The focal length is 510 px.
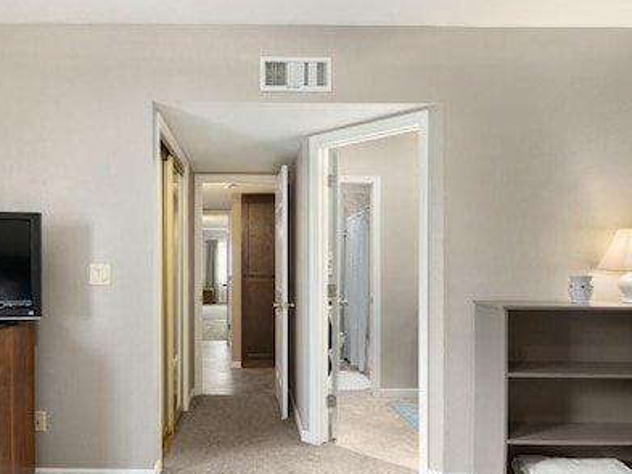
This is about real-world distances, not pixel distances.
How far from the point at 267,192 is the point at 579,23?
12.5 feet

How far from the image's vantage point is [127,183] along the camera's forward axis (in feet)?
8.89

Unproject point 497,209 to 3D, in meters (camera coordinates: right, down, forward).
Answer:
(0.98, -0.14, 2.99)

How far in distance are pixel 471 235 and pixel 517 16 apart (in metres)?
1.17

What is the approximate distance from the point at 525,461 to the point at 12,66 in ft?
11.3

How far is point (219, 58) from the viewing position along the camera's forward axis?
2826mm

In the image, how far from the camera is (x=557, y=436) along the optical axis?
2.67 metres

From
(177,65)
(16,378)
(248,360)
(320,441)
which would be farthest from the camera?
(248,360)

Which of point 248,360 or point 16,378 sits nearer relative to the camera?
point 16,378

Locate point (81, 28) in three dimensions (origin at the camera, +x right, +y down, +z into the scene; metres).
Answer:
(-1.30, -1.15, 2.72)

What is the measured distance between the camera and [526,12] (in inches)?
114

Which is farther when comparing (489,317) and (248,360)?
(248,360)

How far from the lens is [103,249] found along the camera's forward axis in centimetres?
267

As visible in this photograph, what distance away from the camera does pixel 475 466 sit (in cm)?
287

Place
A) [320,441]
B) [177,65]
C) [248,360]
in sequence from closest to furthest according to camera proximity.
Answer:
[177,65] → [320,441] → [248,360]

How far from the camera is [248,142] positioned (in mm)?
3670

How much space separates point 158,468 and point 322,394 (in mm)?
1183

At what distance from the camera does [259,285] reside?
6.15 metres

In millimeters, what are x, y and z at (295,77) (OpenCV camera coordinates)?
(-129, -874, 2873)

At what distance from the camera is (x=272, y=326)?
616 cm

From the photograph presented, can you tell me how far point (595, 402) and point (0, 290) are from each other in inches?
127

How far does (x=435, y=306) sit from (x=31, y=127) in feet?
7.99
